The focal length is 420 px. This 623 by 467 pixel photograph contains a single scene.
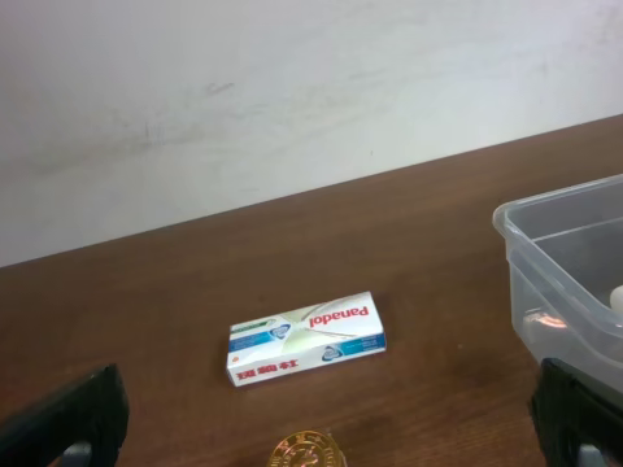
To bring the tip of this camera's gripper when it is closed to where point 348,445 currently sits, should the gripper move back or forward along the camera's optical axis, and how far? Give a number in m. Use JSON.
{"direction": "forward", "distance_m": 0.173}

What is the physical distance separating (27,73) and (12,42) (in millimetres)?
36

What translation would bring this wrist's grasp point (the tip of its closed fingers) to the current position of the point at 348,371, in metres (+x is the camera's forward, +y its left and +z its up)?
(0.225, -0.024, -0.071)

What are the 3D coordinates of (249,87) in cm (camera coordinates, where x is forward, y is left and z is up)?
(57.1, 8.2, 19.6)

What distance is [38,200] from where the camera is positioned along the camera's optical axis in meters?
0.620

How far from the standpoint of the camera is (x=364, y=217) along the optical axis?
530 millimetres

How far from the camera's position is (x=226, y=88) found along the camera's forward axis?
1.869 feet

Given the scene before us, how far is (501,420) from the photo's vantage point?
0.255 meters

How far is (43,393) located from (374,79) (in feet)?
1.704

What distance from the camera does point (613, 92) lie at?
610mm

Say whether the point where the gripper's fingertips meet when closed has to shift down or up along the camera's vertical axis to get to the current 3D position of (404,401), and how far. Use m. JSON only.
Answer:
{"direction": "down", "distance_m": 0.081}

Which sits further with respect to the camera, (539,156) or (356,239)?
(539,156)

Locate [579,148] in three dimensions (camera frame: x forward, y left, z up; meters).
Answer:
(0.554, -0.367, 0.117)

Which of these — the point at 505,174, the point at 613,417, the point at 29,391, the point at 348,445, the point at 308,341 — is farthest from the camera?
the point at 505,174

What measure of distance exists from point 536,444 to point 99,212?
2.020ft

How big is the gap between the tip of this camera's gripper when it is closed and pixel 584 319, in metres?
0.180

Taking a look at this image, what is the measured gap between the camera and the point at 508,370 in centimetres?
28.5

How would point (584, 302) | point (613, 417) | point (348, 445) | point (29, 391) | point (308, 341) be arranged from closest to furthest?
point (613, 417) < point (584, 302) < point (348, 445) < point (308, 341) < point (29, 391)

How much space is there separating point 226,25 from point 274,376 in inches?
17.06

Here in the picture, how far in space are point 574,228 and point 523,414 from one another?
14.8 cm

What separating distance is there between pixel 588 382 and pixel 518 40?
2.033 ft

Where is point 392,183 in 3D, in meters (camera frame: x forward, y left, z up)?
(0.596, -0.116, 0.071)

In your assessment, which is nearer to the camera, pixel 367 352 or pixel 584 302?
pixel 584 302

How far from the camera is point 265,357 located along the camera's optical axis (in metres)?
0.322

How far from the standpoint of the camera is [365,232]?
497 millimetres

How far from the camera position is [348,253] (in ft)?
1.528

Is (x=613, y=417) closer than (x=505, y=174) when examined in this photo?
Yes
